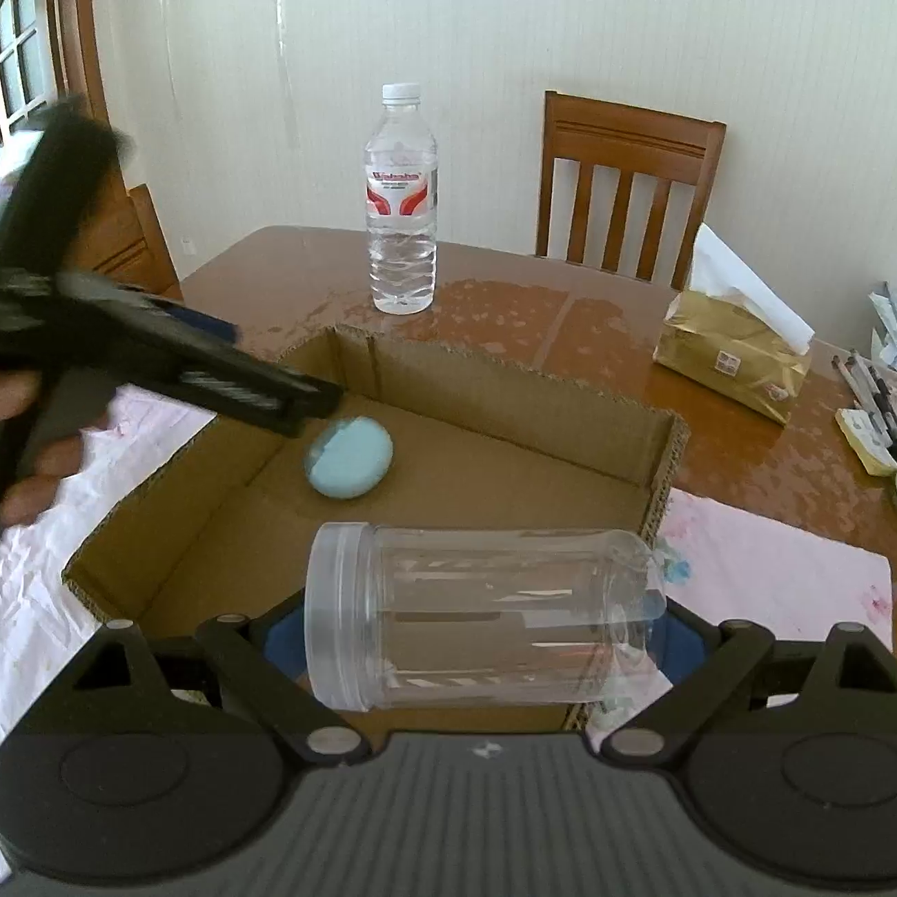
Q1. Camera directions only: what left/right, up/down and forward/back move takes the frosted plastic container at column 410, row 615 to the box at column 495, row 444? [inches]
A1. 0.9 right, then 2.0 up, then 9.2 forward

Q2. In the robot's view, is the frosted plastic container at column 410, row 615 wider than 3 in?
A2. no

